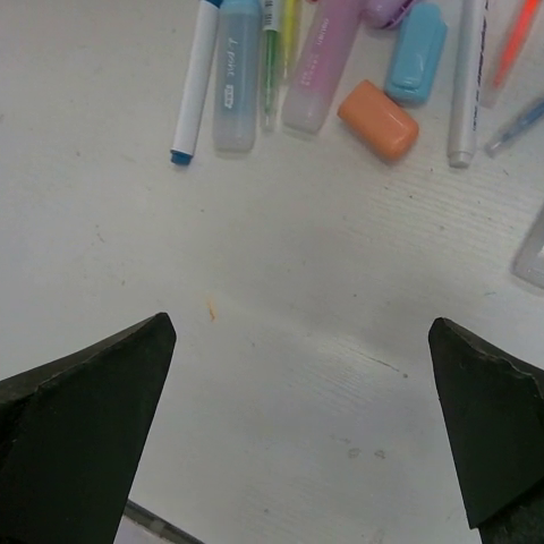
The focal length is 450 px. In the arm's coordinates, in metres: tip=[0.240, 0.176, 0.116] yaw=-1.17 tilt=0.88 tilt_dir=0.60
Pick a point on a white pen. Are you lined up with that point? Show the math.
White pen: at (209, 16)
Where the gripper would land, going straight down: (349, 303)
Error right in the picture: about -0.082 m
Error up in the picture: about 0.164 m
Picture right, in the arm's axes = (cos(yaw), sin(yaw)) = (cos(-1.17), sin(-1.17)) = (0.390, -0.921)
Picture up, in the arm's axes = (-sin(yaw), cos(yaw)) = (0.921, 0.390)
Move = error right * picture right + error up * picture up = -0.082 * (0.390, -0.921) + 0.164 * (0.921, 0.390) = (0.119, 0.139) m
Goal = tip + move = (0.240, 0.176) + (0.119, 0.139) = (0.359, 0.315) m
Length of the move = sqrt(0.119^2 + 0.139^2) = 0.183 m
Lined up (within 0.02 m)? 0.183 >= 0.02, so no
